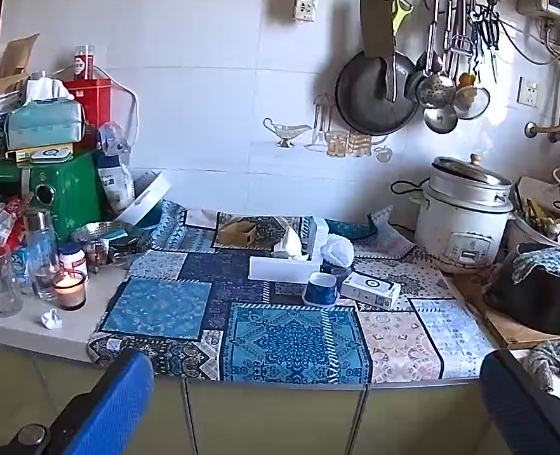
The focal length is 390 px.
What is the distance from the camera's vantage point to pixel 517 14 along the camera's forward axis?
879 mm

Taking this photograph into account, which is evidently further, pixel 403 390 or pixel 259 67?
pixel 259 67

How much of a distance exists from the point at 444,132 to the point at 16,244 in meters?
1.064

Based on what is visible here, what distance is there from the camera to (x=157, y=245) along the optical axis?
0.985 m

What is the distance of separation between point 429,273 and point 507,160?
18.69 inches

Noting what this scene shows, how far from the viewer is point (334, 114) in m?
1.024

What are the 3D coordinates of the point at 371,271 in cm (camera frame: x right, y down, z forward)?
(22.5, 10.7, 94.5)

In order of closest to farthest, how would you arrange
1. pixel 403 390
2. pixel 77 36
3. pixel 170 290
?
1. pixel 403 390
2. pixel 170 290
3. pixel 77 36

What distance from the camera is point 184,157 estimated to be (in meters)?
1.064

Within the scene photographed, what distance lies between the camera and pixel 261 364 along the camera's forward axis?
2.015ft

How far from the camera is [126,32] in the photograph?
3.046ft

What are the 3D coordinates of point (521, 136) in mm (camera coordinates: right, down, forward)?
(743, -291, 1025)

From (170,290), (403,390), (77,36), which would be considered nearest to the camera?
(403,390)

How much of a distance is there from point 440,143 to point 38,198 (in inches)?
41.84

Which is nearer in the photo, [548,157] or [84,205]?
[84,205]

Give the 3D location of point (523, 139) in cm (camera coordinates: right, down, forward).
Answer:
(75.3, -28.5, 102.8)

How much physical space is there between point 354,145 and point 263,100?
0.914 ft

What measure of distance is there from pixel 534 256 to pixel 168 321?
0.749 metres

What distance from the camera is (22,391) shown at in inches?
27.01

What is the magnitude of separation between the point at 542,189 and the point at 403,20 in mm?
644

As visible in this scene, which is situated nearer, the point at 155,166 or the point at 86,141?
the point at 86,141

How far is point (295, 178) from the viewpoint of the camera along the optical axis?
1090mm

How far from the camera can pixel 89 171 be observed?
89.8 cm
